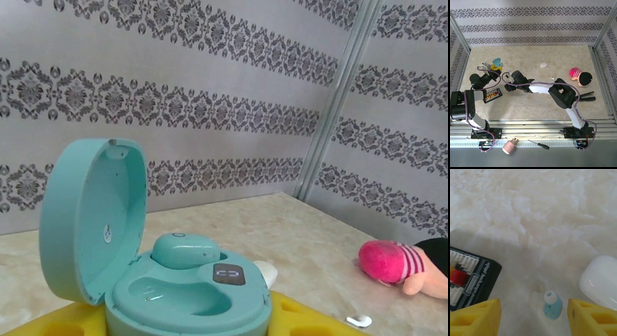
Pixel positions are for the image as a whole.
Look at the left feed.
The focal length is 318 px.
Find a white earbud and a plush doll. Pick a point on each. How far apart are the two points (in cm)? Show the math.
White earbud: at (359, 320), depth ≈ 43.4 cm
Plush doll: at (395, 264), depth ≈ 52.0 cm
Offset in the image plane ≈ 12.4 cm
Depth offset = 52.0 − 43.4 = 8.6 cm
Total distance = √(offset in the image plane² + depth offset²) = √(12.4² + 8.6²) = 15.1 cm
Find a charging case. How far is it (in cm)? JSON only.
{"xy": [190, 322], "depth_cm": 6.1}
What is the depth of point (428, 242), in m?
0.552
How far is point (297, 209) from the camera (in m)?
0.803
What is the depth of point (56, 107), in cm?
42.9
